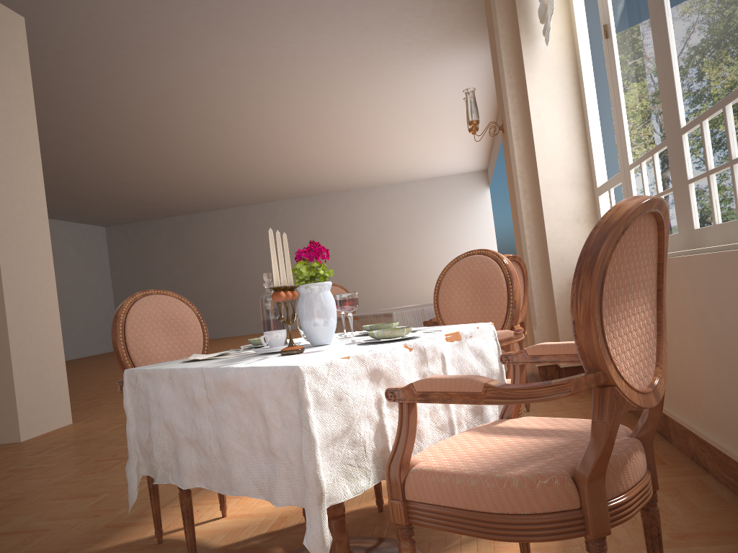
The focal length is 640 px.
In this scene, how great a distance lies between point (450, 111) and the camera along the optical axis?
1194 centimetres

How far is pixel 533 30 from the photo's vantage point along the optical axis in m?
4.42

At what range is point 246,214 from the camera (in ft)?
65.4

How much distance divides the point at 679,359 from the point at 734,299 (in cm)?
65

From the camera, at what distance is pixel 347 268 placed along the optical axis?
63.8ft

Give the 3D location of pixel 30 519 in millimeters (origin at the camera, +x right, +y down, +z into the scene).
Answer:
(-1500, 1044, 2833)

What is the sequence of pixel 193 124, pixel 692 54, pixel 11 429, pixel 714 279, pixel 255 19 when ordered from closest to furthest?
pixel 714 279 → pixel 692 54 → pixel 11 429 → pixel 255 19 → pixel 193 124

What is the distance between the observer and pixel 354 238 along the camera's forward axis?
764 inches

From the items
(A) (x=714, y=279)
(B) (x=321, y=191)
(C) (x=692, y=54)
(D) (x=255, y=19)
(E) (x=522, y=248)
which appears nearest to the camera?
(A) (x=714, y=279)

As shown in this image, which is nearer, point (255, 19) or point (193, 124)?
point (255, 19)

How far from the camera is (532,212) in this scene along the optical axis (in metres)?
4.60

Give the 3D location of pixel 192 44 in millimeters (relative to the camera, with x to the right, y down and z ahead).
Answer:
(-2087, -2845, 7570)

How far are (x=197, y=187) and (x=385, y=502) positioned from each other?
1471cm

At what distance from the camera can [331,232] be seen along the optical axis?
19513mm

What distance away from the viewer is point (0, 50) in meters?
5.30

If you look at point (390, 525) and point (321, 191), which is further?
point (321, 191)

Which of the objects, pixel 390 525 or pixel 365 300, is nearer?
pixel 390 525

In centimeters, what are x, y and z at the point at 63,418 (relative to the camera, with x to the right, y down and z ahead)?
(-263, 116, 549)

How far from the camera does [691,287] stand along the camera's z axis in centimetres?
227

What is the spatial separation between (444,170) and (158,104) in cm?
1004

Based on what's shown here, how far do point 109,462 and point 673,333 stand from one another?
315 cm

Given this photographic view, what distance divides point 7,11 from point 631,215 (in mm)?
5995

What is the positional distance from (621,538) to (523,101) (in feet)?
11.3
